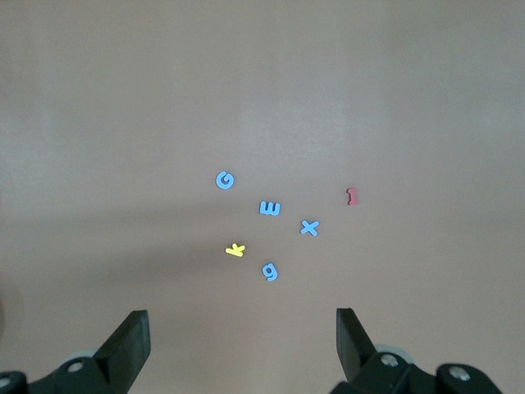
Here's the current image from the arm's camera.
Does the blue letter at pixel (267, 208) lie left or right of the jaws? With the gripper as reference, the blue letter at pixel (267, 208) sits to the right.
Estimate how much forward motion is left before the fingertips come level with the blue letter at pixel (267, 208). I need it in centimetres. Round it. The along-axis distance from the fingertips to the blue letter at pixel (267, 208) works out to 44 cm.
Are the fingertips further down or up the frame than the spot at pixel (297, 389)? In the frame, the fingertips appear further up.
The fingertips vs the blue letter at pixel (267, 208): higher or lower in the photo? The fingertips are lower in the photo.
